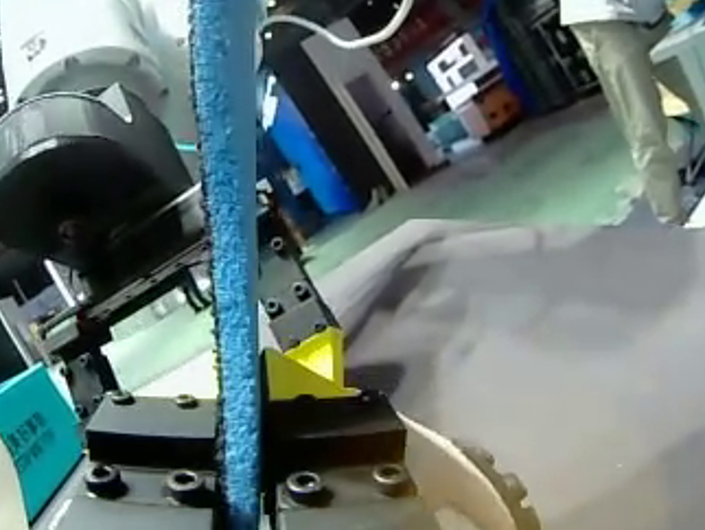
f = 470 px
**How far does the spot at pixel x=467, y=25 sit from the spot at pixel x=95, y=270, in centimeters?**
643.3 centimeters

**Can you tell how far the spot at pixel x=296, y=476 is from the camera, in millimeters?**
74 millimeters

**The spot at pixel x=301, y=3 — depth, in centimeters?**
619.5 centimeters

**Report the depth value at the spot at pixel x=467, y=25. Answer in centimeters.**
552.6 centimeters

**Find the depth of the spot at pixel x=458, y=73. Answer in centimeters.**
567.8 centimeters

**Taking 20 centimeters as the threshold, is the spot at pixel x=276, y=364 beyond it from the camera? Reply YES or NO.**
NO

